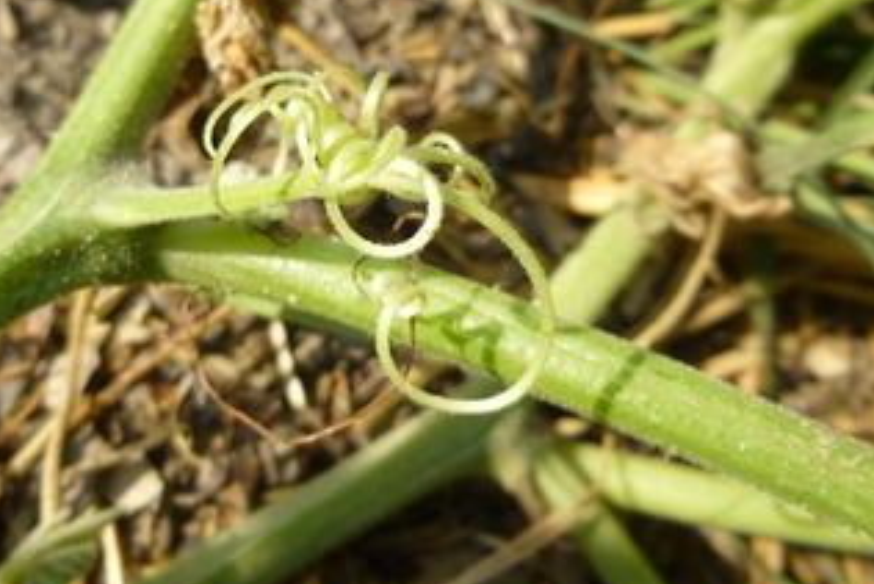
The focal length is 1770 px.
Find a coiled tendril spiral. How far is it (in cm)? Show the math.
Position in the image: (363, 175)
Edge pixels: (264, 76), (537, 375)
Apparent span = √((537 − 264)² + (375 − 76)²) = 405 px
Actual span ≈ 4.5 cm
Depth = focal length × actual span / apparent span = 1770 × 4.5 / 405 = 19.7 cm
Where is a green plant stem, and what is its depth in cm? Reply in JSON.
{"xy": [291, 535], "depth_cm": 23.9}
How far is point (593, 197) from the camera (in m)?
0.273
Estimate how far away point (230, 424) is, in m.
0.249
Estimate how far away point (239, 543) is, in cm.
23.8
